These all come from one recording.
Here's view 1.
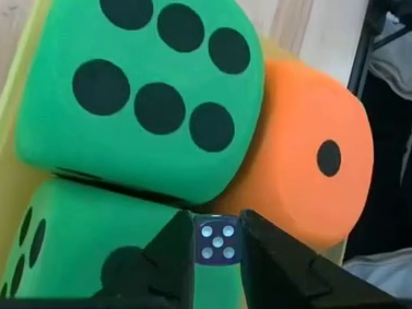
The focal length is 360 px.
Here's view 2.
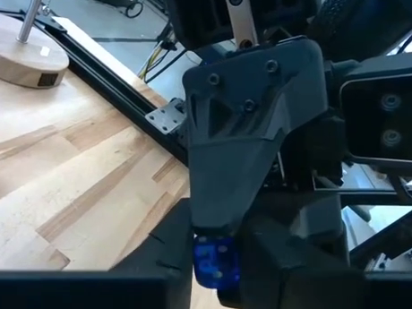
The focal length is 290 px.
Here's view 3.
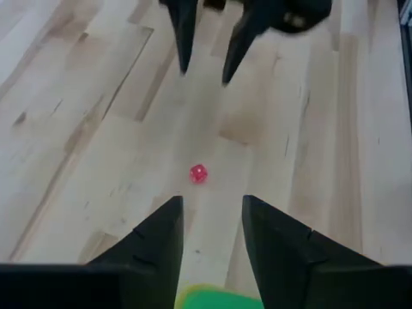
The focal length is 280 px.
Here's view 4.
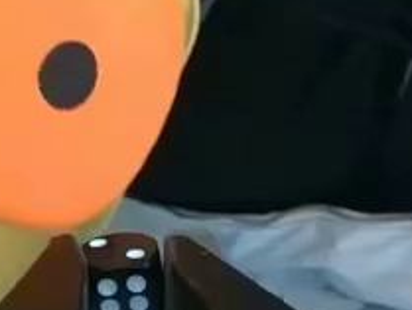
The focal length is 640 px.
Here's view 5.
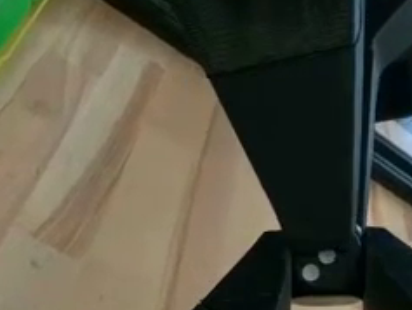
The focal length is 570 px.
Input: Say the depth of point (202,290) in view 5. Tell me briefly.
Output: The camera is 14.3 in from point (202,290) in view 5.
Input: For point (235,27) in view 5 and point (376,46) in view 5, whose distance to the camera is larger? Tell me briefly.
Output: point (376,46) in view 5
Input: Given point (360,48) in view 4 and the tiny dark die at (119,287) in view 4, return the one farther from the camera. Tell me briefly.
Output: It would be point (360,48) in view 4.
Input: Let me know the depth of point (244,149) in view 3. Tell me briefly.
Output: It's about 12.4 in away.
